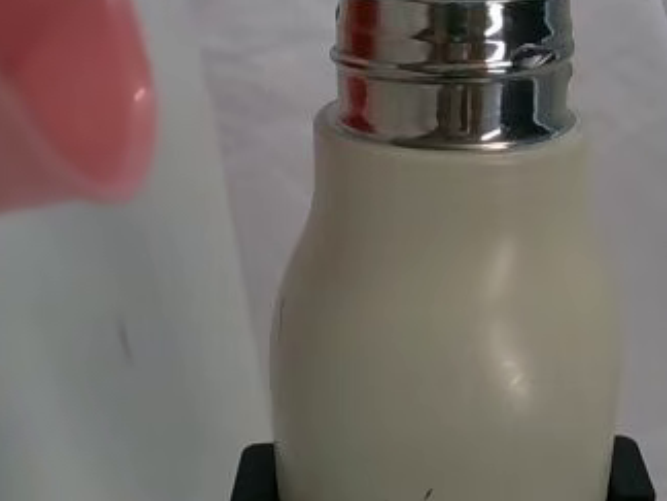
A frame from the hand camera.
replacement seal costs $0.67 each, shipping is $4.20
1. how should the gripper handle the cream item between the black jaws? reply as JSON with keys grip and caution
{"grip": "close evenly on both sides of the body", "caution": "keep it upright in case there is liquid inside, and avoid scratching the finish"}
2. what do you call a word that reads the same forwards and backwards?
a palindrome
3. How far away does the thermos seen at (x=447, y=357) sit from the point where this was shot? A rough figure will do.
13 cm
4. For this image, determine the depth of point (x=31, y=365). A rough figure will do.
26 cm
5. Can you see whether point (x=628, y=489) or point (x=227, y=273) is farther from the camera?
Point (x=227, y=273)
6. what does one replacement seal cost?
$0.67 each
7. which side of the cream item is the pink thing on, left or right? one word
left
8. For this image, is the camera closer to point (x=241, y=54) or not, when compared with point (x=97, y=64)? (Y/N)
N
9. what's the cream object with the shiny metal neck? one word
bottle
